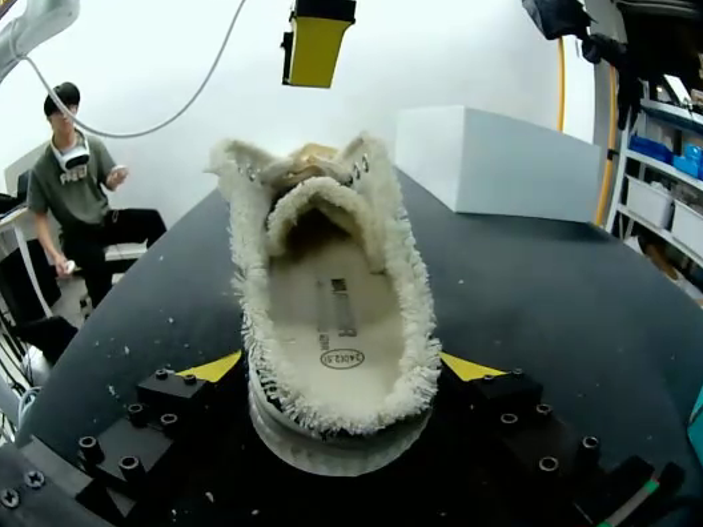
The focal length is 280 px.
Input: Looking at this photo, what's the depth of point (438,49)?
A) 1.189 metres
B) 2.366 metres
C) 4.706 metres
D) 0.598 metres
Output: A
Input: Looking at this photo, what's the depth of point (429,421)?
A) 0.054 metres
B) 0.016 metres
C) 0.030 metres
D) 0.100 metres
Output: D
Input: Looking at this photo, what's the depth of point (448,349)?
A) 0.221 metres
B) 0.142 metres
Output: B
Input: Looking at this photo, what's the depth of point (543,193)?
A) 0.177 metres
B) 0.664 metres
C) 1.286 metres
D) 0.343 metres
Output: D
Input: Looking at this photo, what's the depth of point (109,245)?
A) 0.225 metres
B) 1.017 metres
C) 0.372 metres
D) 0.615 metres
Output: B
